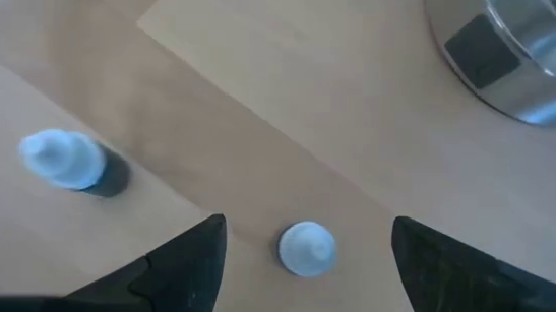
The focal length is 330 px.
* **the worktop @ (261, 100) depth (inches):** 6.0
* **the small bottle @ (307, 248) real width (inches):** 1.0
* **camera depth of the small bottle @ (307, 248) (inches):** 5.3
